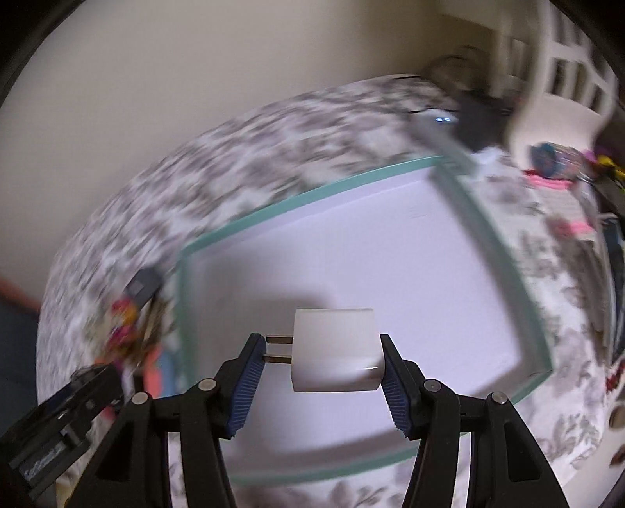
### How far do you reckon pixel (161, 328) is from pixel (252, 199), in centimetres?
18.4cm

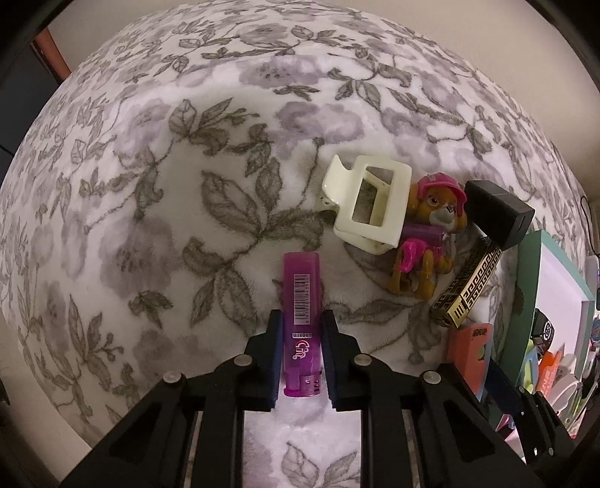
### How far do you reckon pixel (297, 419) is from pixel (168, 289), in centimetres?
11.0cm

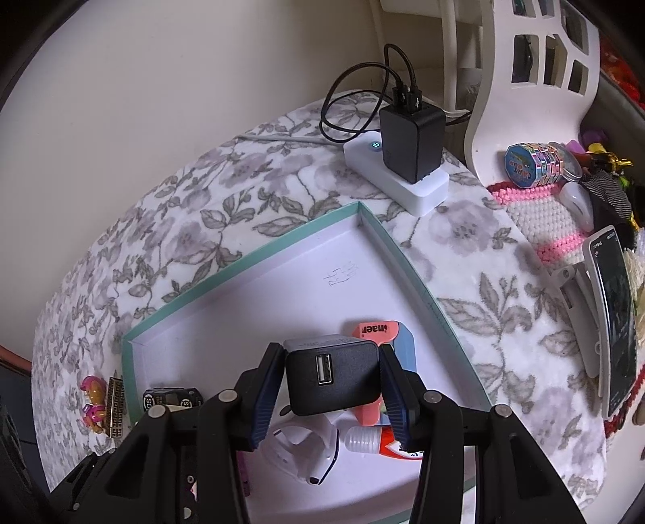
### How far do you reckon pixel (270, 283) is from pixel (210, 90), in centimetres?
37.0cm

